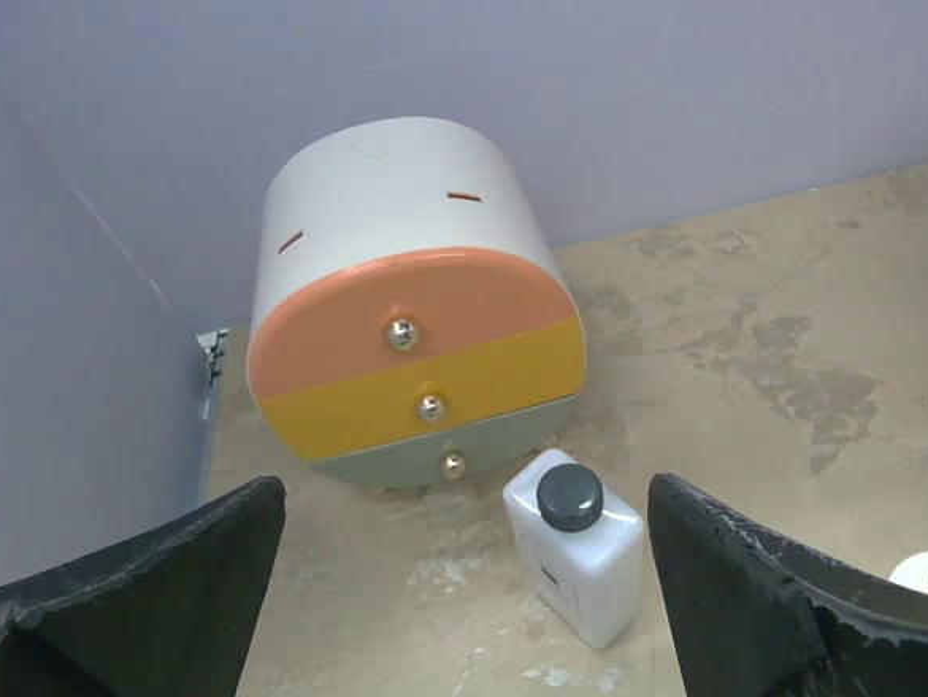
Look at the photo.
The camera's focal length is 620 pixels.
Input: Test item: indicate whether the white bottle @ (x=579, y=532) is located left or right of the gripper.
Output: right
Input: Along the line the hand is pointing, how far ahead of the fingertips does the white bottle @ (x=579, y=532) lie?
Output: approximately 83mm
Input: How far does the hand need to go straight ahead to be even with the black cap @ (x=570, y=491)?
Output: approximately 97mm
